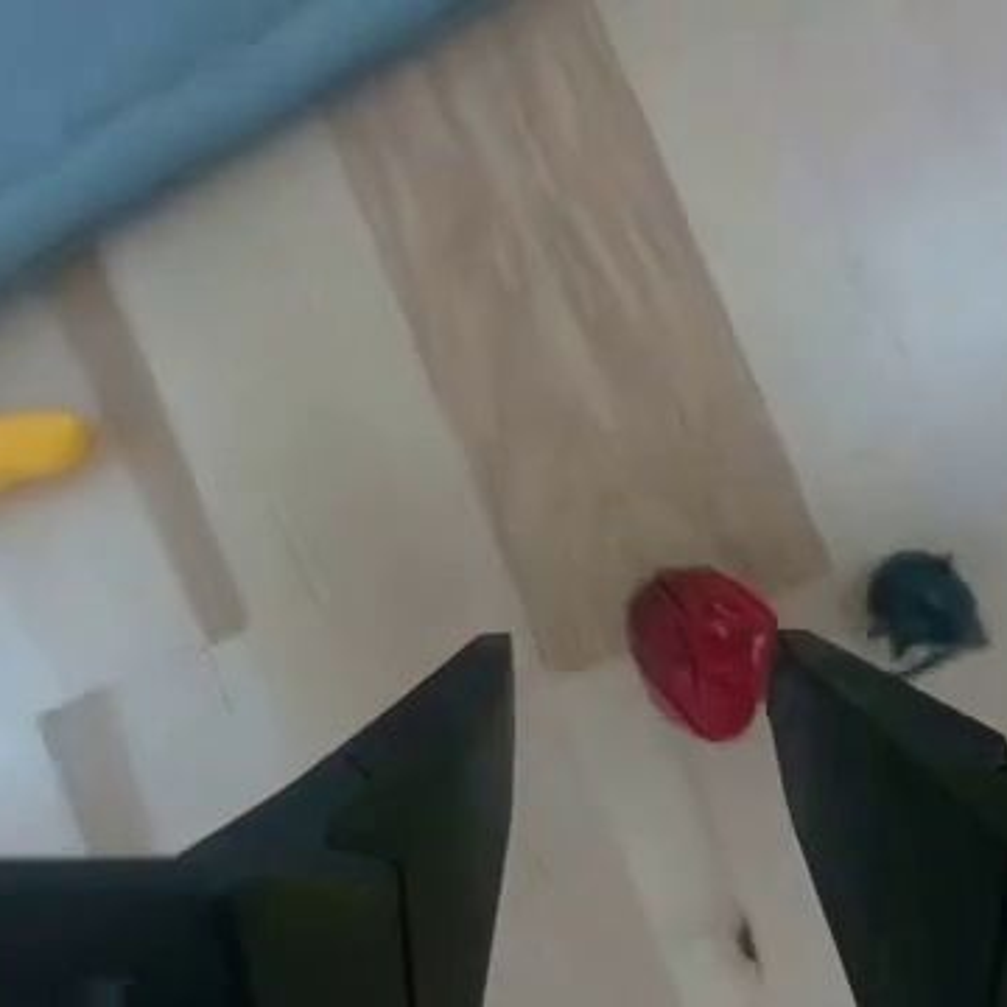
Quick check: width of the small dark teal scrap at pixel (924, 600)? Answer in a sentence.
Width-wise, the small dark teal scrap at pixel (924, 600) comes in at 0.016 metres.

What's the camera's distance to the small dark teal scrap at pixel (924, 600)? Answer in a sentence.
The distance between the camera and the small dark teal scrap at pixel (924, 600) comes out to 0.133 metres.

